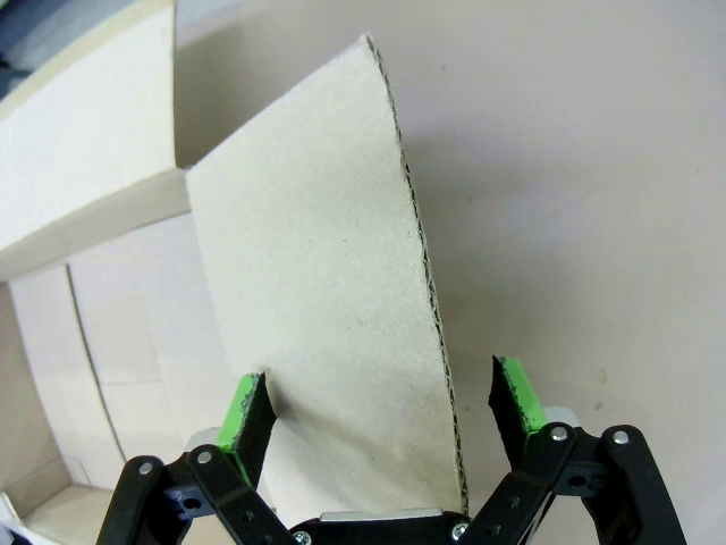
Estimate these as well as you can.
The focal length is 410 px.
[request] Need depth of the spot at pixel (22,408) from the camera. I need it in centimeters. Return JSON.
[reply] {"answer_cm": 33.1}
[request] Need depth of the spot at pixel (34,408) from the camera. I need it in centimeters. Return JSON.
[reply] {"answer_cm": 34.9}
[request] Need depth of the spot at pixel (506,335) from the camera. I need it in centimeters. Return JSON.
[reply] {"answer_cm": 26.0}
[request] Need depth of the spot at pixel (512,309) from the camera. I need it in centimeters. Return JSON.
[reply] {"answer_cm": 25.7}
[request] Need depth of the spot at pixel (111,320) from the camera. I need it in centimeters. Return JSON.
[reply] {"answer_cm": 31.4}
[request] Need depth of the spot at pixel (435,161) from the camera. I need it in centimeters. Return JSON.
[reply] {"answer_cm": 25.4}
